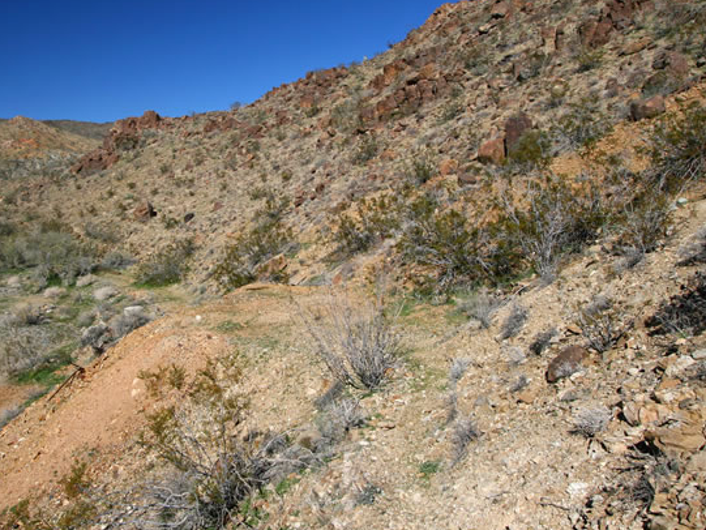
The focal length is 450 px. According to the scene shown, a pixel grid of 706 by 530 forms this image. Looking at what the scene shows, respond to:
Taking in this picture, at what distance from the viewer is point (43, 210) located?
73.8 feet

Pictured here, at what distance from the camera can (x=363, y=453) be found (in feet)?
12.2

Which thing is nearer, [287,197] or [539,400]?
[539,400]

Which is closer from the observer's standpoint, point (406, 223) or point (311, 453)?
point (311, 453)

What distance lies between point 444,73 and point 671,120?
10532 millimetres

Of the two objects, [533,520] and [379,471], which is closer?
[533,520]

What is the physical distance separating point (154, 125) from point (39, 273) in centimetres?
1763

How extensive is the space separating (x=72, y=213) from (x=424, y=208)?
20.5 meters

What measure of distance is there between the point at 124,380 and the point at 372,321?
346 cm

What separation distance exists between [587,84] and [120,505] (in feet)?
41.5

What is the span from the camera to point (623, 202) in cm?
642

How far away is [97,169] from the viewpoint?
25.4 metres

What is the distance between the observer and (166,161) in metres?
23.4

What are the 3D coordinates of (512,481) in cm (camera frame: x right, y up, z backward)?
(95, -132, -300)

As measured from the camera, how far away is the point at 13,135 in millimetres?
37062

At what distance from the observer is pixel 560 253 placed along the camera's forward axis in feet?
20.7

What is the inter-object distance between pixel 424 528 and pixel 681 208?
196 inches

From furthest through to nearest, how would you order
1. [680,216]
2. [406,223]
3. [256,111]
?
1. [256,111]
2. [406,223]
3. [680,216]

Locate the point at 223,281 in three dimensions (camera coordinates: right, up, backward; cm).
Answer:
(-345, -42, -1161)

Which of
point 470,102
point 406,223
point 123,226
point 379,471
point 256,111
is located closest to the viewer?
point 379,471

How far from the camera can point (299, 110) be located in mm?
23497

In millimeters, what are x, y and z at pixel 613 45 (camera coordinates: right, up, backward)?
(6828, 5900, -12942)

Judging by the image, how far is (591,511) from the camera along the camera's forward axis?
102 inches
